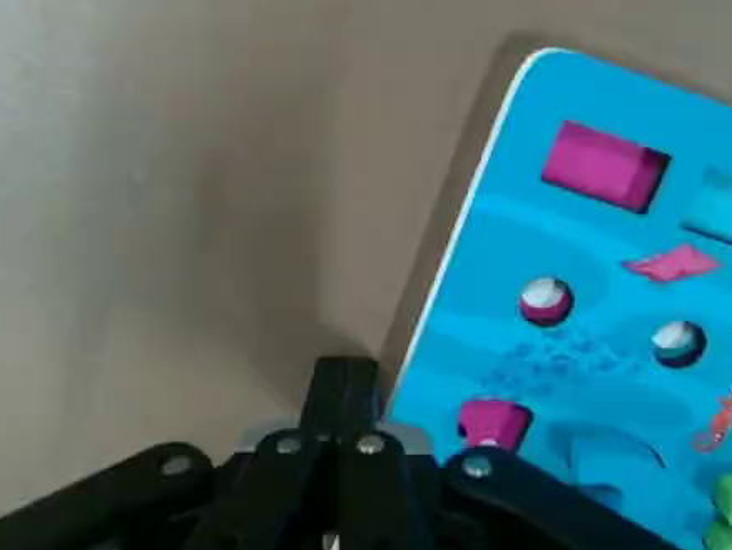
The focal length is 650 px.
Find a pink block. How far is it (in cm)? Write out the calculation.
Location: (605, 166)
Endpoints: (553, 149), (657, 185)
Apparent size = √((657 − 553)² + (185 − 149)²) = 110 px
Real size ≈ 2.5 cm
Depth = focal length × real size ÷ apparent size = 650 × 2.5 ÷ 110 = 14.8 cm
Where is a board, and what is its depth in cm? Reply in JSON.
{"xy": [676, 273], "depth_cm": 14.5}
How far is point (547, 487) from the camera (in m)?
0.10
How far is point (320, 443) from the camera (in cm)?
11.1
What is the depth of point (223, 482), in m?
0.10
